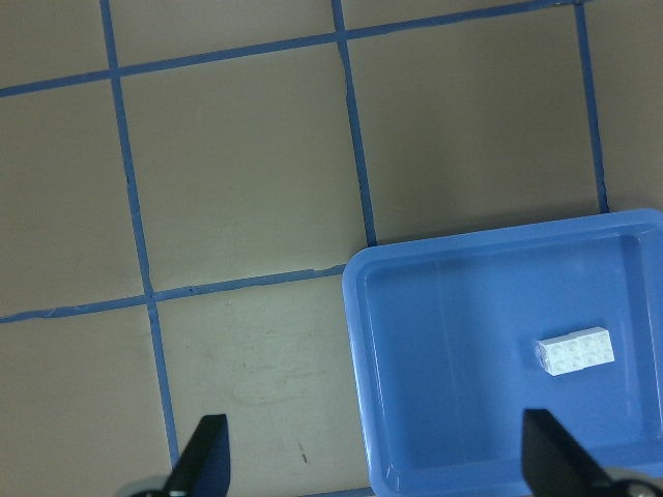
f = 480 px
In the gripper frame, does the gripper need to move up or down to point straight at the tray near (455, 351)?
Down.
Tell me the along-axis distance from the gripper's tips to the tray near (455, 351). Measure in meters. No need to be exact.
0.33 m.
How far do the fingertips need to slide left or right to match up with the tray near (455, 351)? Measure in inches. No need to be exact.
Right by 4 in.
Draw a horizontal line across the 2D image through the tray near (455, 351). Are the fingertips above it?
No.
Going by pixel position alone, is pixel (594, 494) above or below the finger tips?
Below.
